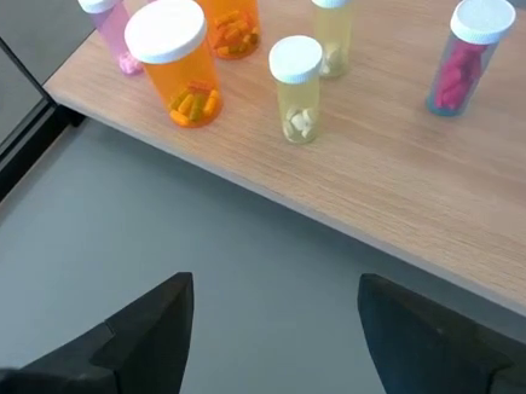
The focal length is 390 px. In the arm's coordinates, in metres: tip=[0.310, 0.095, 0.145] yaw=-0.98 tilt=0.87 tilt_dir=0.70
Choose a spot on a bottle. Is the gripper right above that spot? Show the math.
Bottle: pixel (484, 17)
Spot straight below the gripper: (291, 369)
Offset right in the image ≈ 0.102 m
Offset up in the image ≈ 0.135 m
Image right, in the arm's axes = (cos(yaw), sin(yaw)) = (cos(-0.98), sin(-0.98)) = (0.557, -0.830)
Image up, in the arm's axes = (-sin(yaw), cos(yaw)) = (0.830, 0.557)
Move = offset right · image right + offset up · image up = 0.102 · (0.557, -0.830) + 0.135 · (0.830, 0.557) = (0.169, -0.009) m
Goal = tip + move = (0.310, 0.095) + (0.169, -0.009) = (0.479, 0.086) m
Distance to move = √(0.169² + (-0.009)²) = 0.169 m
Lined up (within 0.02 m)? 0.169 ≥ 0.02, so no
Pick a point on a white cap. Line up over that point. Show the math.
White cap: pixel (295, 52)
Spot straight below the gripper: (291, 369)
Offset right in the image ≈ 0.013 m
Offset up in the image ≈ 0.129 m
Image right, in the arm's axes = (cos(yaw), sin(yaw)) = (cos(-0.98), sin(-0.98)) = (0.557, -0.830)
Image up, in the arm's axes = (-sin(yaw), cos(yaw)) = (0.830, 0.557)
Move = offset right · image right + offset up · image up = 0.013 · (0.557, -0.830) + 0.129 · (0.830, 0.557) = (0.114, 0.061) m
Goal = tip + move = (0.310, 0.095) + (0.114, 0.061) = (0.424, 0.156) m
Distance to move = √(0.114² + 0.061²) = 0.129 m
Already lined up (within 0.02 m)? 0.129 ≥ 0.02, so no
